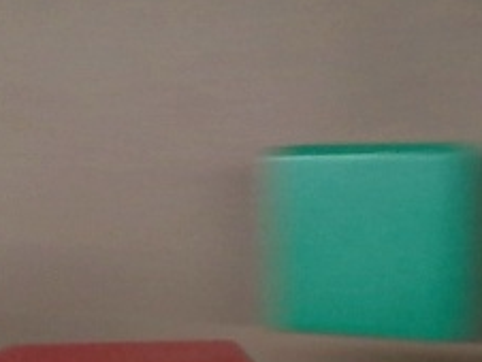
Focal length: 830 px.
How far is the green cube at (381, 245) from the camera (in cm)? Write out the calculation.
Actual span ≈ 4.9 cm
Edge pixels: (381, 143), (381, 337)
Span in the image = 337 - 143 = 194 px
Distance = focal length * actual span / span in the image = 830 * 4.9 / 194 = 21.0 cm
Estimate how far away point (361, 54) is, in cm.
25.6
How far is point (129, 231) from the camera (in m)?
0.29
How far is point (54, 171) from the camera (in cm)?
30.5
